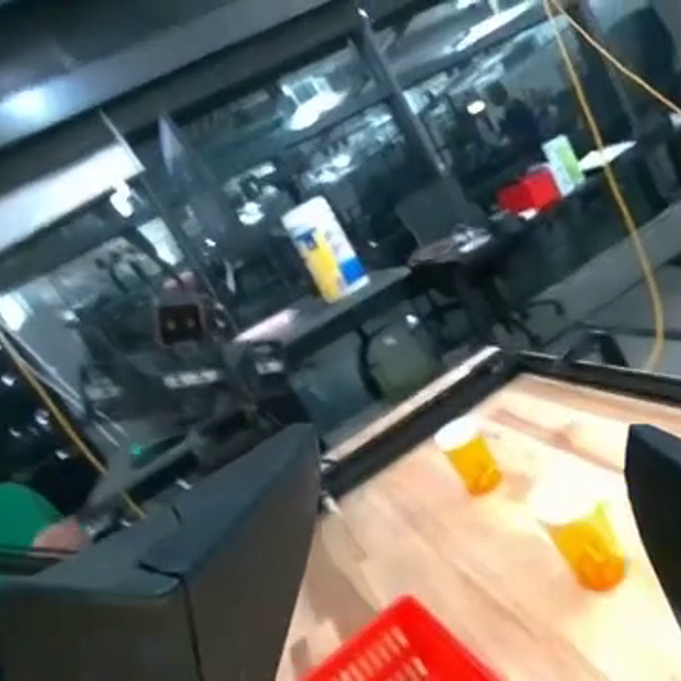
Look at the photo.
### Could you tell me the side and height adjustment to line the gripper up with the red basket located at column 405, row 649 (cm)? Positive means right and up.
[-2.3, -28.2]

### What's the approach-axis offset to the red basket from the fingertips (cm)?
21.5

